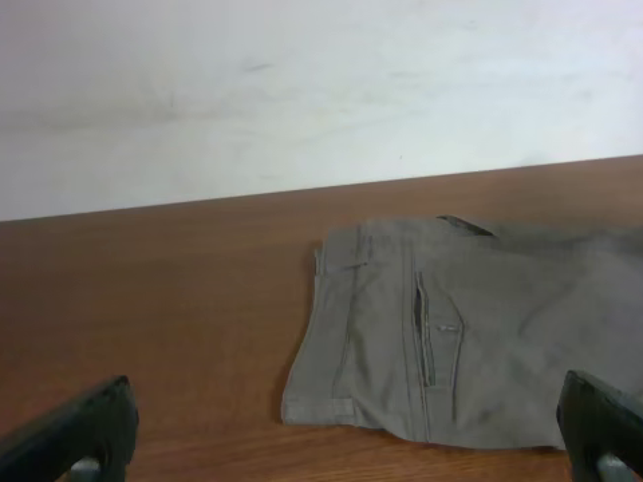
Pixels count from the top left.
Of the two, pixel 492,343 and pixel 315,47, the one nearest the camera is pixel 492,343.
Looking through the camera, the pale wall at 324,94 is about twenty-two inches away.
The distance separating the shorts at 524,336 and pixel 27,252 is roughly twenty-two inches.
